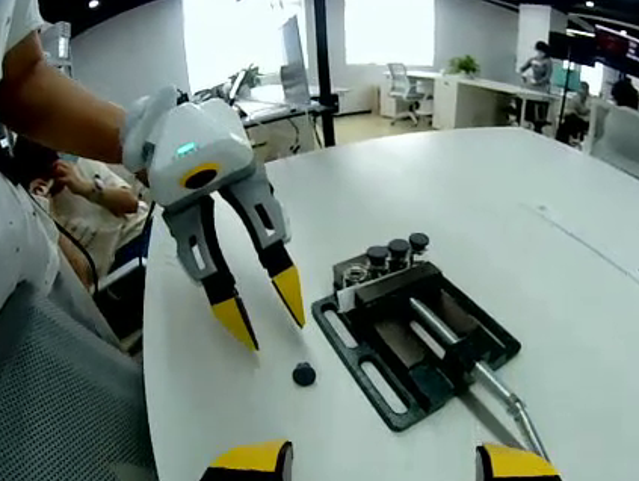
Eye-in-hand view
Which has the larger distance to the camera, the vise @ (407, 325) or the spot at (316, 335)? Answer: spot at (316, 335)
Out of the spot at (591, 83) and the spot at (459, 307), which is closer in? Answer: spot at (459, 307)
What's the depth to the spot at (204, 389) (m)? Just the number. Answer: 0.243
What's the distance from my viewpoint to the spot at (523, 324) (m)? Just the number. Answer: 0.250
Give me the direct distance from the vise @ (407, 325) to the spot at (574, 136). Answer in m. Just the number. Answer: 4.358
